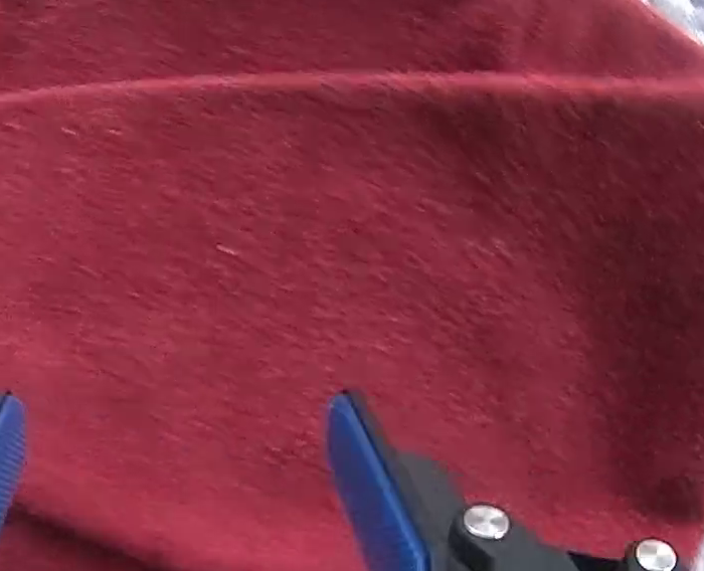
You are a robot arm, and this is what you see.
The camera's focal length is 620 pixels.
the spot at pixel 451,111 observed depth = 16.3 cm
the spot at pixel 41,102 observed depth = 17.3 cm
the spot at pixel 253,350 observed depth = 16.5 cm
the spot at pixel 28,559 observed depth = 15.1 cm
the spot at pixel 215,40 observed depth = 17.6 cm
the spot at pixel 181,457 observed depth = 16.0 cm
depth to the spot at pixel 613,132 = 15.1 cm
